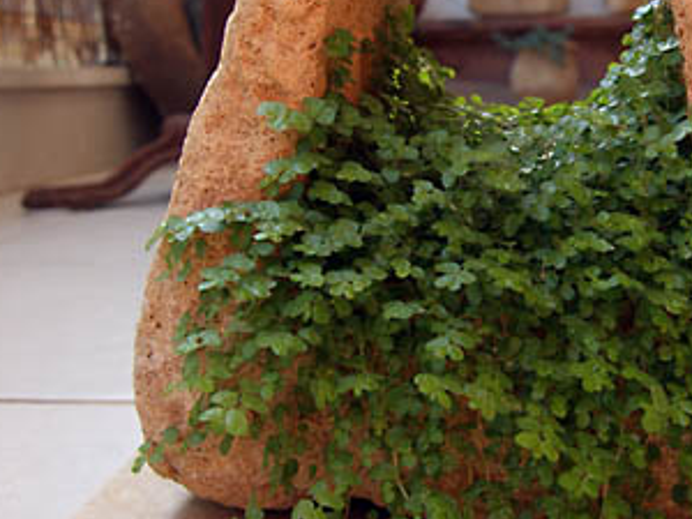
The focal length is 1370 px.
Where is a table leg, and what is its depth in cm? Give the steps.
Position in the image: (118, 176)
Opposite edges: (28, 208), (185, 134)
Size in the image = sqrt((185 - 28)^2 + (208 - 134)^2) = 174 px
Real size: about 22.5 cm
Distance from the camera = focal length * real size / size in the image = 1370 * 22.5 / 174 = 177.2 cm
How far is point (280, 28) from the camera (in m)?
0.863
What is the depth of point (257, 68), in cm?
86.5
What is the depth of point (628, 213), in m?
0.857
